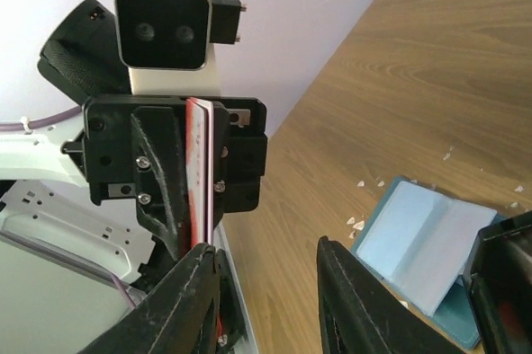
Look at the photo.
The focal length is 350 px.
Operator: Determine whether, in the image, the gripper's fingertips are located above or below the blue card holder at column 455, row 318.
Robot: In the image, the gripper's fingertips are above the blue card holder at column 455, row 318.
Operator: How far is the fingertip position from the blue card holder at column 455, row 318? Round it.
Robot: Close to 25 centimetres.
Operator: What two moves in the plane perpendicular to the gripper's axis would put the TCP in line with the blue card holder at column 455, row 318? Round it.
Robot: The gripper should go 14 centimetres right and 17 centimetres down.
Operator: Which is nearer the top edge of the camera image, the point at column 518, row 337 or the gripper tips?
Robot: The gripper tips are closer to the top edge than the point at column 518, row 337.
